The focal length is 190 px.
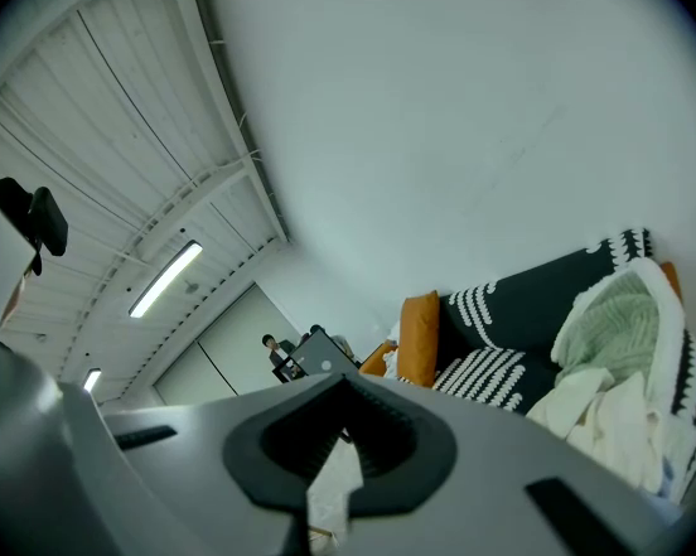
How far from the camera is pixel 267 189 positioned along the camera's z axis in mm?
1905

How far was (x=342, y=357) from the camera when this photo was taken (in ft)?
4.632

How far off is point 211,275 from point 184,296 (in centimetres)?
48.2

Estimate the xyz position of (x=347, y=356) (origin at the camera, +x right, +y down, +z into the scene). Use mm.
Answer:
(-4, 612, 1421)

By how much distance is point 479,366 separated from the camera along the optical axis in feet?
2.098

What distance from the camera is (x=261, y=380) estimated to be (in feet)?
8.635

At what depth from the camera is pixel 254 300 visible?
113.39 inches

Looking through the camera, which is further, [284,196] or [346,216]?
[284,196]

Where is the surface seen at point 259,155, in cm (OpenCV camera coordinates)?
(-80.1, -111.2, 145.9)

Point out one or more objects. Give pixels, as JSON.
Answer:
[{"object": "cloth", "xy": [603, 422]}]

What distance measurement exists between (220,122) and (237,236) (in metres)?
1.420

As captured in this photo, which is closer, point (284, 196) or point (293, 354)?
point (293, 354)

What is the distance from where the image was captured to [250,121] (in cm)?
108.8

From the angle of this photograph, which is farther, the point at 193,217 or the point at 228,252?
the point at 228,252

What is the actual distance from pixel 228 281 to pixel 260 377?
5.246ft

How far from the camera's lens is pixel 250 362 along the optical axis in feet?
8.781

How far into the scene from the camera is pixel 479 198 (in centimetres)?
45.4

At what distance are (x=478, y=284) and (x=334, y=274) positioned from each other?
6.668ft
